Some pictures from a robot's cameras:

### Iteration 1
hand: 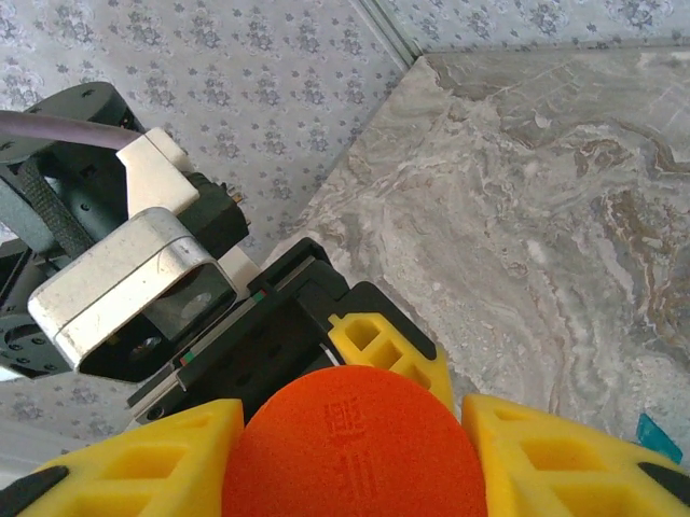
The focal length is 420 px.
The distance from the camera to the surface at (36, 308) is 0.100 metres.
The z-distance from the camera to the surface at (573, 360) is 0.352 metres.
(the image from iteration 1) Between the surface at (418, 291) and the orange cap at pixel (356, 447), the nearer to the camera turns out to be the orange cap at pixel (356, 447).

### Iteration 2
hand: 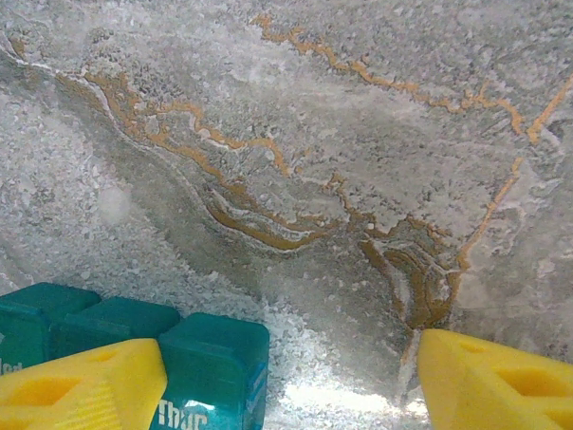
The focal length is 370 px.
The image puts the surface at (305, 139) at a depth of 0.099 metres.
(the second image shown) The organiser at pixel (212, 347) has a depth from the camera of 0.091 metres.
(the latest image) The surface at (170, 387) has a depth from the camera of 0.093 metres.
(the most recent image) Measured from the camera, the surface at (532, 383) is 0.072 metres away.
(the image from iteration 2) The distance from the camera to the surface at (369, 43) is 0.091 metres.
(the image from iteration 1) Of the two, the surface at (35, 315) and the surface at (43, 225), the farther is the surface at (43, 225).
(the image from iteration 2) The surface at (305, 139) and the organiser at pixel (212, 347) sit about 0.058 metres from each other.
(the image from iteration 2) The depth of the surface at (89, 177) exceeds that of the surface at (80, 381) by 0.048 metres.
